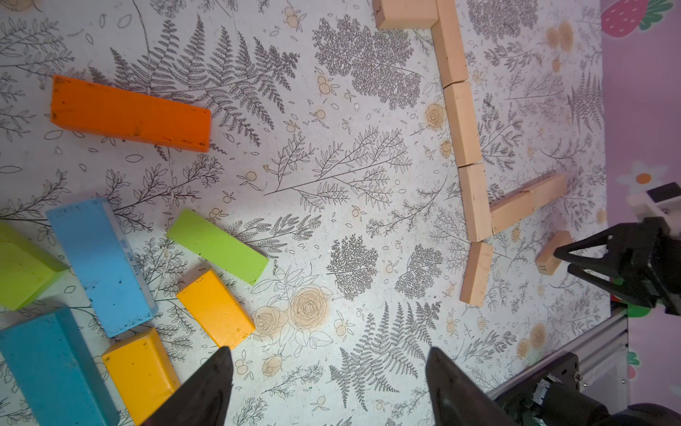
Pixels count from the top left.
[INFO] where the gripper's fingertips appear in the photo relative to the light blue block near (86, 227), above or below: below
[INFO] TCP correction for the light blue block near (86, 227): 0.162 metres to the left / 0.014 metres up
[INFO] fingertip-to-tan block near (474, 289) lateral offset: 0.177 metres to the right
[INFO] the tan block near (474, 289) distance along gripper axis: 0.164 metres
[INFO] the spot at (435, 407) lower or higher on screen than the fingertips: lower
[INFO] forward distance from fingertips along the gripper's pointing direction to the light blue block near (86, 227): 0.076 metres
